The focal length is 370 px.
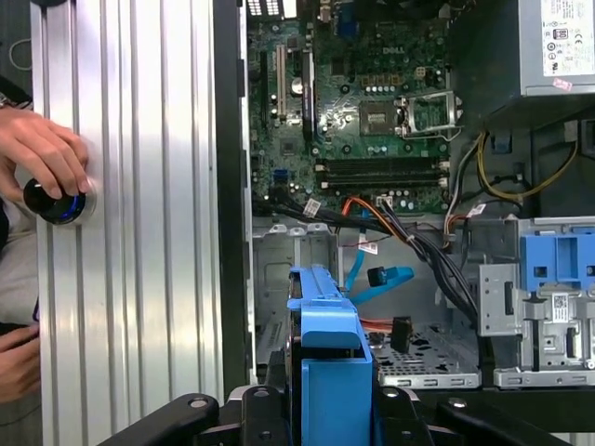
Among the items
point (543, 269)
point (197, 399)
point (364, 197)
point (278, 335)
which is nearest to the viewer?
point (197, 399)

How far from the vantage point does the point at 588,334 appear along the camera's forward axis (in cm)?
30.6

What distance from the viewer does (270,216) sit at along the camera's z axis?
0.466 meters

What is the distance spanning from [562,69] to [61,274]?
0.597 m

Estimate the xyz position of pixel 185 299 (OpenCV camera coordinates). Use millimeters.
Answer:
(-144, 95, 482)

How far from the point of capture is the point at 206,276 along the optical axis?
1.576 feet

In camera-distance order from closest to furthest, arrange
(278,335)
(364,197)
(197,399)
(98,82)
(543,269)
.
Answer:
(197,399)
(543,269)
(278,335)
(364,197)
(98,82)

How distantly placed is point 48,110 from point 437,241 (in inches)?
21.11

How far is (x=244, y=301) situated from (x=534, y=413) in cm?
25.6

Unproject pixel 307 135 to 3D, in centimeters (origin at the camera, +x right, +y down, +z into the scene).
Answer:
(1.3, -10.0, 40.2)

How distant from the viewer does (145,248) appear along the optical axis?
1.584 feet

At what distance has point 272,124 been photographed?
456 mm

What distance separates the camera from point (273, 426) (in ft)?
0.306

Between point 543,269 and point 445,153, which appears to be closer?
point 543,269

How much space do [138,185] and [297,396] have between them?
43.7 centimetres

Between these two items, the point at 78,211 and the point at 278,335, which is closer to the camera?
the point at 278,335

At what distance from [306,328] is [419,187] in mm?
378

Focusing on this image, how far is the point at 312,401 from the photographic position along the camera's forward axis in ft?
0.353

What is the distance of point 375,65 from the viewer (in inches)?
17.84

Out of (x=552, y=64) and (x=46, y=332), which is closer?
(x=552, y=64)

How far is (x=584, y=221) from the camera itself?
0.985 feet

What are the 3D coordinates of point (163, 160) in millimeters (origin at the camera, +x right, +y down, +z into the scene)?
(-173, -88, 482)

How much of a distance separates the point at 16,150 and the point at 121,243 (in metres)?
0.156
